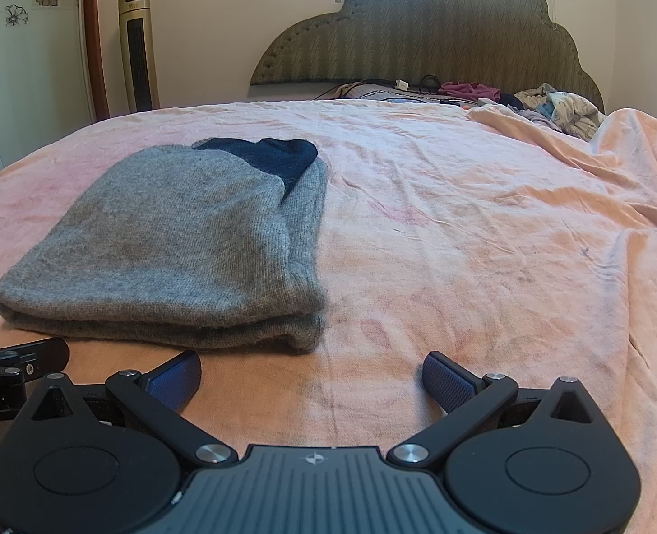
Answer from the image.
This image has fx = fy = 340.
Tell me how far into the scene the point at (499,86) sits, measured from the camera. Measure in centimetres. Number only. Answer: 135.6
How much more distant than the point at (217,206) is the point at (158,161) (centimetres)? Number only. Answer: 3.9
How far back from the lens is the point at (254,39) (centimetres)? Number only. Answer: 116.3
Which is the far one, the point at (282,33) or the point at (344,255)? Answer: point at (282,33)
Estimate the camera's range to the point at (584,310). Measure in centimetres. Number only. Answer: 16.0
Could you work out the distance between the point at (217,206) and the point at (254,39) (centimetres)? Number only. Answer: 135.2
